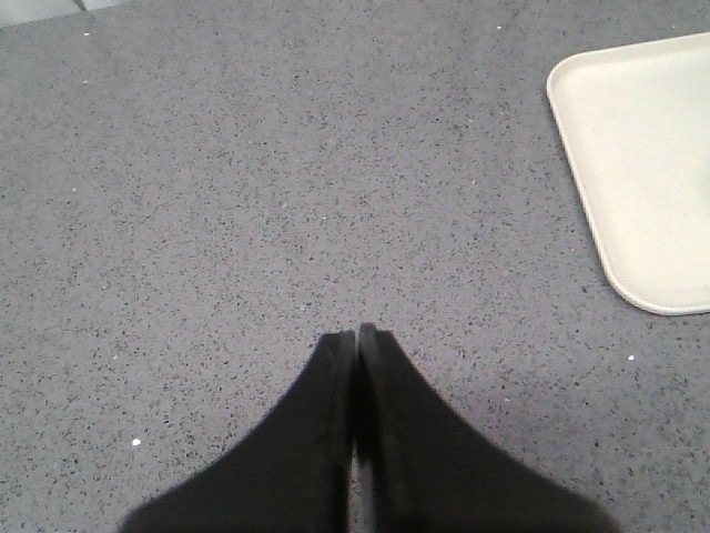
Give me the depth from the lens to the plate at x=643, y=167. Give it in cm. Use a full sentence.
Looking through the camera, the plate at x=643, y=167 is about 38.0 centimetres away.
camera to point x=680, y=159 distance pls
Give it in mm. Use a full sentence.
The depth of point x=680, y=159 is 378 millimetres.
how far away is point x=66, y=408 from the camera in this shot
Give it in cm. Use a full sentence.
In camera coordinates, point x=66, y=408 has a depth of 36.4 centimetres.
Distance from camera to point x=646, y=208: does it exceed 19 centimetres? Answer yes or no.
yes
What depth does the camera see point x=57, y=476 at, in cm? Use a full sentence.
The camera sees point x=57, y=476 at a depth of 34.1 centimetres.
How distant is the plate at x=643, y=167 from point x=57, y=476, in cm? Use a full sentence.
The vector from point x=57, y=476 to the plate at x=643, y=167 has a length of 43.5 centimetres.
